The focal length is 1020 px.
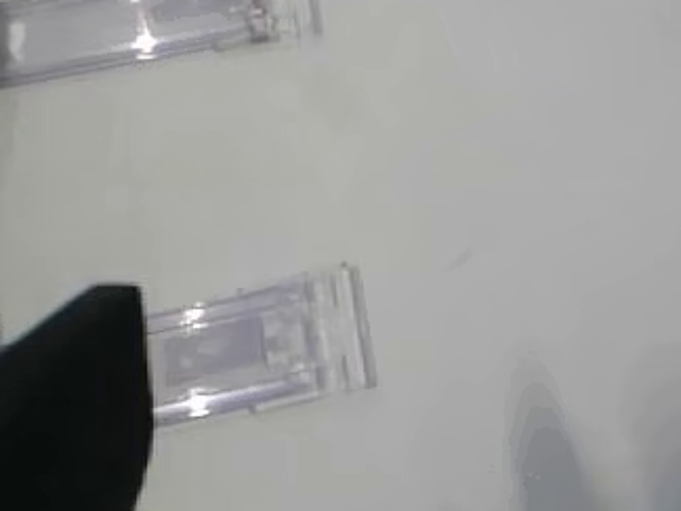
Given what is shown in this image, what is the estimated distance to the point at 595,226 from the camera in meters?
0.321

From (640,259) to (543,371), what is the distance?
1.84 inches

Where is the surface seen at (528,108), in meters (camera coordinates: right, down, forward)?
(0.063, -0.049, 0.337)

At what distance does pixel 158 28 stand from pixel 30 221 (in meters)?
0.080

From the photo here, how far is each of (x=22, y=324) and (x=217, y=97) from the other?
0.095 metres

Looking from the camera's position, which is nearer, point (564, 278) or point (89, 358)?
point (89, 358)

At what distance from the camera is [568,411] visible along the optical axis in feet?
1.003

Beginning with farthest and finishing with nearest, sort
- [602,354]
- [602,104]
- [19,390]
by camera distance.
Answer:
1. [602,104]
2. [602,354]
3. [19,390]

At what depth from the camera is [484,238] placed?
0.326m

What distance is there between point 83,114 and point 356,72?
95 mm

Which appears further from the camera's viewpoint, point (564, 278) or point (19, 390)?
point (564, 278)

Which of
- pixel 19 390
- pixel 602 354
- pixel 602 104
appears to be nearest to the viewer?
pixel 19 390

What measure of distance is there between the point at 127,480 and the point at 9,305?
237 millimetres

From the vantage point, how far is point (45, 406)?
0.098 m

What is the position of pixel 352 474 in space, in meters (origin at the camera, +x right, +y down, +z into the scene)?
(0.004, 0.063, 0.310)

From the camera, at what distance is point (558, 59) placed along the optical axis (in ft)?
1.118

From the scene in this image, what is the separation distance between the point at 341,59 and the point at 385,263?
2.99 inches

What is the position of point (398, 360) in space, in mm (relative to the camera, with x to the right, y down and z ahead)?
(18, 32, 318)

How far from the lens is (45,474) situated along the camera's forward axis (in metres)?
0.099

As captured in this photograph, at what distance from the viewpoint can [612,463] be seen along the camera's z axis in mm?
299

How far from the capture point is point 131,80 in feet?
1.187

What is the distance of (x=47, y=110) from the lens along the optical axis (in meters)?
0.363
